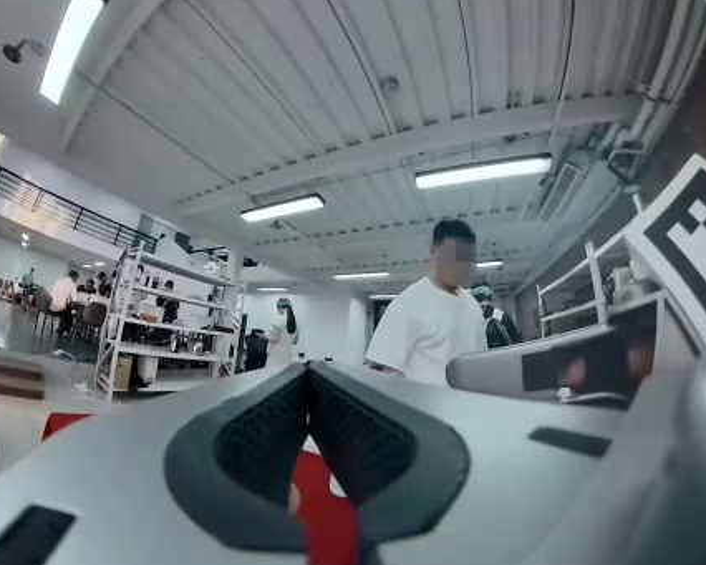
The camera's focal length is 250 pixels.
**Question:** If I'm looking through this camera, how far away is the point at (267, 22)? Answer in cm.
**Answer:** 95.5 cm

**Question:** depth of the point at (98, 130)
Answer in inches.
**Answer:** 57.8 in

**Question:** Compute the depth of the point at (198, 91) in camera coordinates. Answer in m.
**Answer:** 1.372 m

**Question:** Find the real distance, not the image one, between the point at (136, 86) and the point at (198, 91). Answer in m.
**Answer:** 0.580 m

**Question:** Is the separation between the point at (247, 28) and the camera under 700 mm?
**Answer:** No

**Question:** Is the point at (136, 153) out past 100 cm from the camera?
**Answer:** Yes

